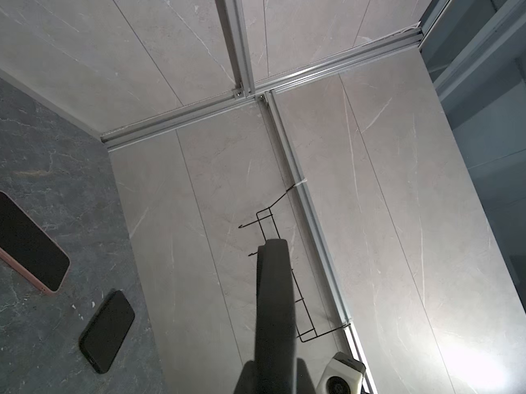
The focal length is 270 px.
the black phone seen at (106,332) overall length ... 14.6 cm
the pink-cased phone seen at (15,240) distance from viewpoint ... 38.1 cm
